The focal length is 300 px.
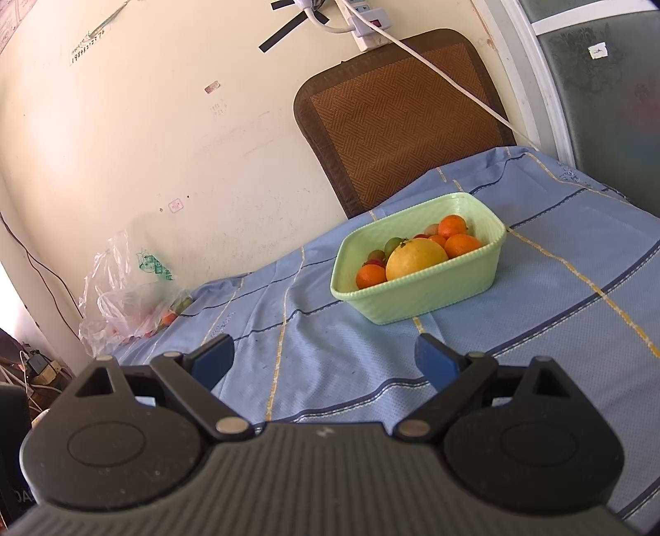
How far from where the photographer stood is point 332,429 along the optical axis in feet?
0.183

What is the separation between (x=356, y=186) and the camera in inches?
22.03

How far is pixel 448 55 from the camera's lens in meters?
0.440

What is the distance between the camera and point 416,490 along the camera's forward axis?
0.038 m

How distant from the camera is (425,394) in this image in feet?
0.661

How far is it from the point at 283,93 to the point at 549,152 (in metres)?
0.544

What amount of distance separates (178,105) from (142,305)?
0.432m

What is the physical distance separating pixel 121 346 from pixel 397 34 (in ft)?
2.948

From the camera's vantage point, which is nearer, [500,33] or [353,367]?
[353,367]

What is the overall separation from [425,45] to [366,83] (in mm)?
142

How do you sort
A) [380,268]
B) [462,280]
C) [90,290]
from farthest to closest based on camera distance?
[90,290] → [380,268] → [462,280]

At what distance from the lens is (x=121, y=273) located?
60.7 centimetres

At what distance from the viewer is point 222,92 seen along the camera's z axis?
50.7 centimetres

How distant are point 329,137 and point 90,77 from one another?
610 mm

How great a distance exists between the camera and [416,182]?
1.782ft

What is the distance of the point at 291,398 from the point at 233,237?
44.6 cm

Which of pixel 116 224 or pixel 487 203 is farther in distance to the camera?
pixel 116 224

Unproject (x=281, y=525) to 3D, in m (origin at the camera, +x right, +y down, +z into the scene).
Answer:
(-0.006, 0.038, 0.032)

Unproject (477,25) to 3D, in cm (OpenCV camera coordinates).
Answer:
(31.3, -48.2, 41.9)

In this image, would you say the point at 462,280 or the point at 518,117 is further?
the point at 518,117

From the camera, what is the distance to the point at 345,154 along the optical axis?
534 millimetres

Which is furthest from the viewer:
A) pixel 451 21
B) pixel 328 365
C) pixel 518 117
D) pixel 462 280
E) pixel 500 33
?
pixel 518 117

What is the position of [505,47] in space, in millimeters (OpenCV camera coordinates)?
(355, -421, 406)
